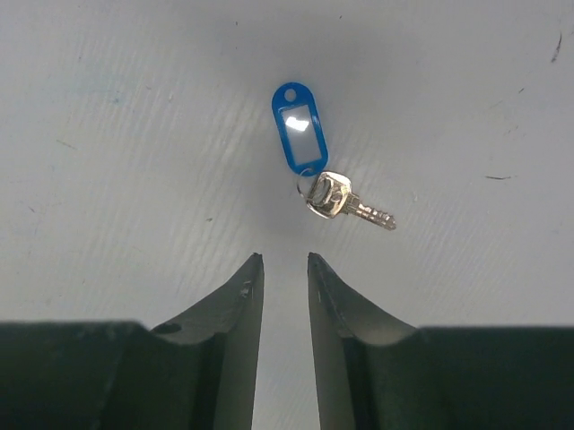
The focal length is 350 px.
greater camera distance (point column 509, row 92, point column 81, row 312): Point column 81, row 312.
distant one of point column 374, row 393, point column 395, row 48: Point column 395, row 48.
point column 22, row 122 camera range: 18.1 centimetres.
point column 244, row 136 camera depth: 18.5 centimetres.
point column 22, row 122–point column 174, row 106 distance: 8.0 centimetres.
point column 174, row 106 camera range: 18.0 centimetres.
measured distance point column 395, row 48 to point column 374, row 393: 17.1 centimetres.
